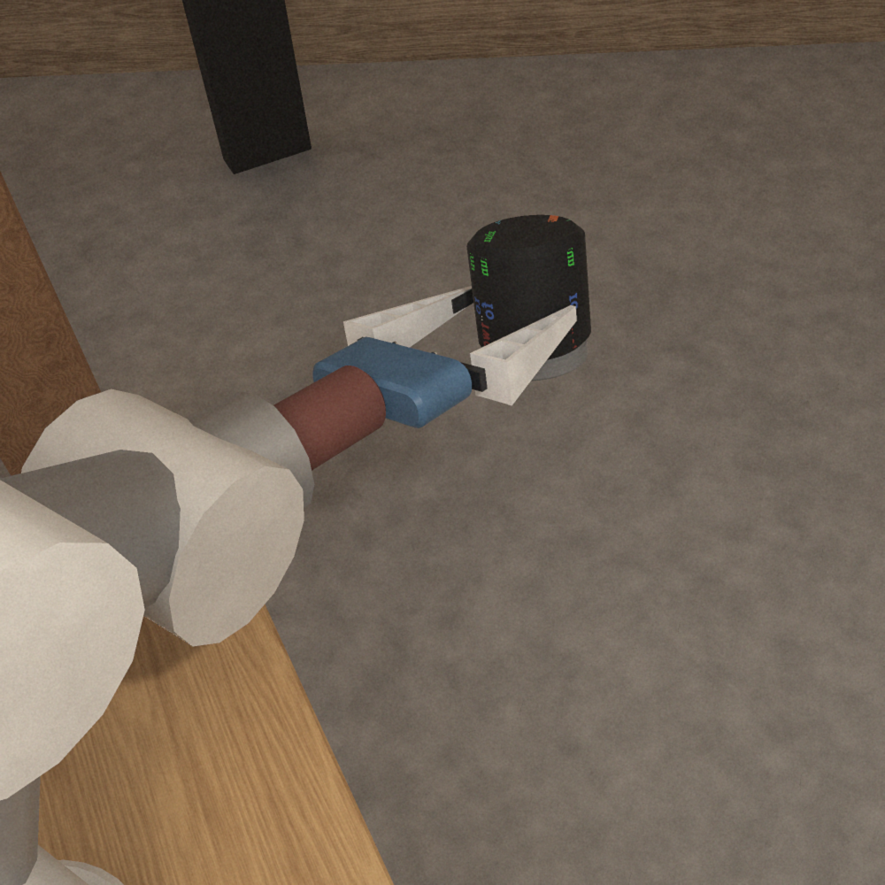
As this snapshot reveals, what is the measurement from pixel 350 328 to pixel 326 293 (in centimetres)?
153.9

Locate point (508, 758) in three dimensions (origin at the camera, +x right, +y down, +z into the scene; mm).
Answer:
(96, 461, 1455)

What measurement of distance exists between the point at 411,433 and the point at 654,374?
492 millimetres

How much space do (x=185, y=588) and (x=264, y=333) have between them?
168.8cm

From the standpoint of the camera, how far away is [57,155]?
2.620 meters

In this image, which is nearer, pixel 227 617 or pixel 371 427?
pixel 227 617

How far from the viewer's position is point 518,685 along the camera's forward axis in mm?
1532

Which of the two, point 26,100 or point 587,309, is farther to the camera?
point 26,100

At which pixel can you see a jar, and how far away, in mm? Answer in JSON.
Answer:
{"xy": [531, 282], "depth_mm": 657}

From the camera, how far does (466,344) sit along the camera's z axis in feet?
6.702

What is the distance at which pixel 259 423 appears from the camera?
522 mm

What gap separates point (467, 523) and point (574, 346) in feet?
3.524

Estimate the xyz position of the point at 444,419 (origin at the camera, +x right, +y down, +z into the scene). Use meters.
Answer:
(0.004, -0.043, 1.908)

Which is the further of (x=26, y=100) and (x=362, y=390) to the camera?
(x=26, y=100)

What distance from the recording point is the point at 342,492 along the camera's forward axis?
1806 millimetres

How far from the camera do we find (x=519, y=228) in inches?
27.05

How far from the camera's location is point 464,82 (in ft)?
8.973

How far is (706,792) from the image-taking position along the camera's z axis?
1.405m
